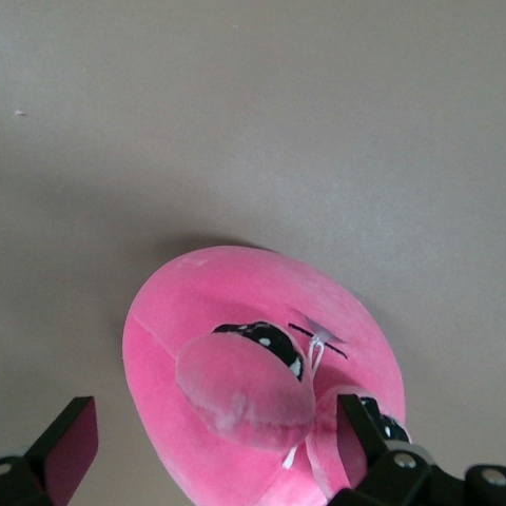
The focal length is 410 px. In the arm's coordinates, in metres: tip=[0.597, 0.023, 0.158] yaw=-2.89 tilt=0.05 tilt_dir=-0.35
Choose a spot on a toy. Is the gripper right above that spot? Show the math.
Toy: at (245, 342)
Going straight down, the gripper lands at: (217, 403)
Gap right in the picture ≈ 0.011 m
Gap up in the picture ≈ 0.024 m
Picture right, in the arm's axes = (cos(yaw), sin(yaw)) = (cos(-2.89), sin(-2.89)) = (-0.969, -0.249)
Picture up, in the arm's axes = (-sin(yaw), cos(yaw)) = (0.249, -0.969)
Move = gap right · picture right + gap up · picture up = 0.011 · (-0.969, -0.249) + 0.024 · (0.249, -0.969) = (-0.005, -0.026) m
Goal = tip + move = (0.597, 0.023) + (-0.005, -0.026) = (0.592, -0.003) m
Length of the move = √((-0.005)² + (-0.026)²) = 0.026 m
Lined up (within 0.02 m)? 0.026 ≥ 0.02, so no
